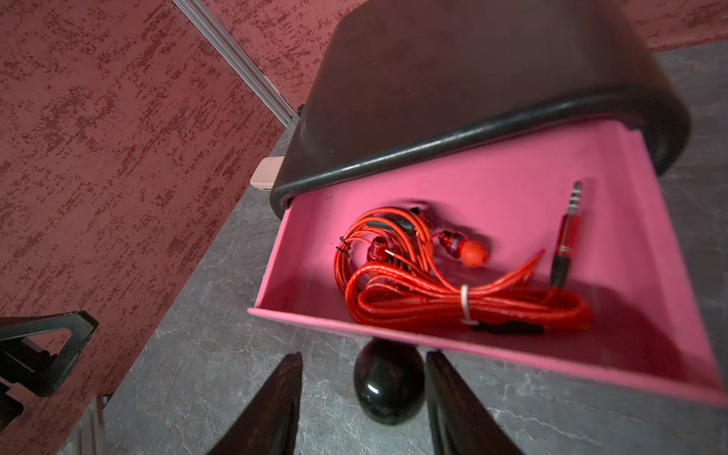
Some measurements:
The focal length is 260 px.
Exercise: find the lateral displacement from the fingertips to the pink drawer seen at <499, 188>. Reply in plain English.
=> Close to 6 cm to the right.
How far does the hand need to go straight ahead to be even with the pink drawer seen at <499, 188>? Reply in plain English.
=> 5 cm forward.
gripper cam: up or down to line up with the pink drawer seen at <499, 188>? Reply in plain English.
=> I'd say up.
